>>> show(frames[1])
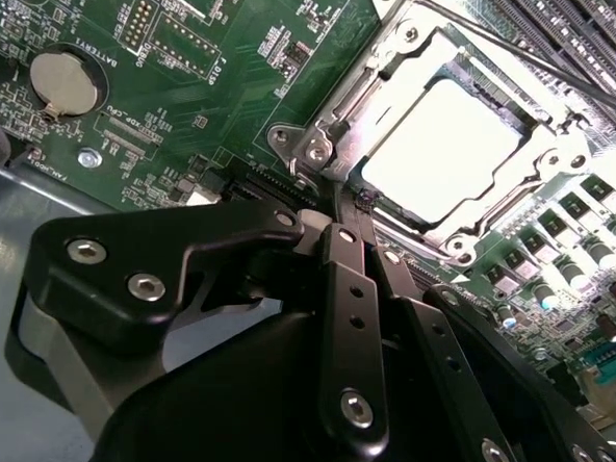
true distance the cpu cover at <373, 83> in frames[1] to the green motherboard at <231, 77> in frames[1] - 0.05 m
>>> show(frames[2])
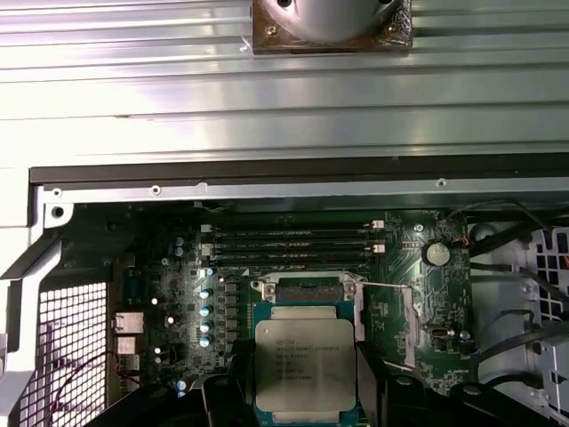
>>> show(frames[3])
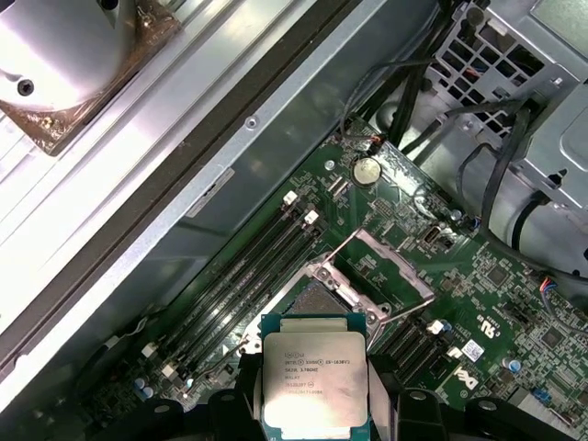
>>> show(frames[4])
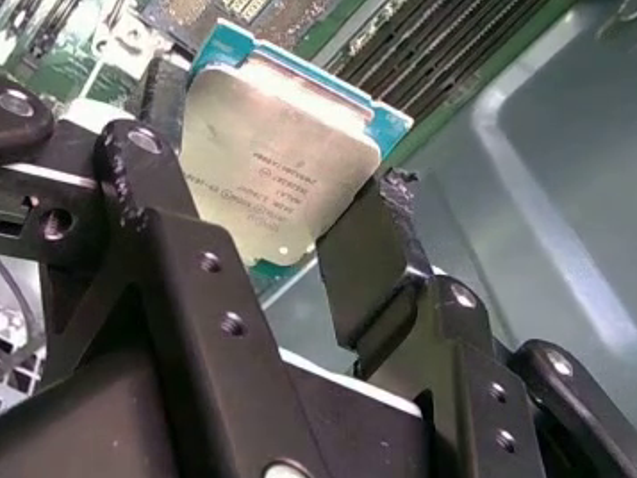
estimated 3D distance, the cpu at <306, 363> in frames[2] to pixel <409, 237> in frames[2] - 0.20 m
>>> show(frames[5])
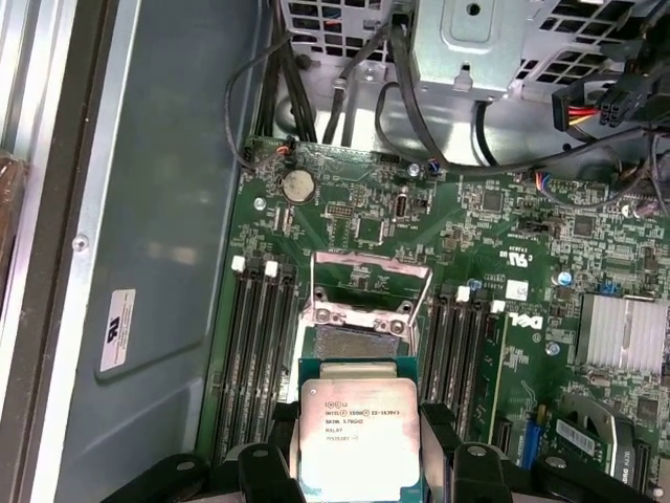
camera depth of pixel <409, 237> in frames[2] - 0.31 m
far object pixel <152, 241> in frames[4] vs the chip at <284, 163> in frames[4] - The chip at <284, 163> in frames[4]
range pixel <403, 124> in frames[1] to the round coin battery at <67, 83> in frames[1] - 0.11 m
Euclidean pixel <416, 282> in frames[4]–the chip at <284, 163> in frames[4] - 0.04 m
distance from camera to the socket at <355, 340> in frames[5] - 0.26 m
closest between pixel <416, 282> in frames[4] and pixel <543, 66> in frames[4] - Pixel <416, 282> in frames[4]
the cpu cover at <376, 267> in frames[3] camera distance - 0.27 m
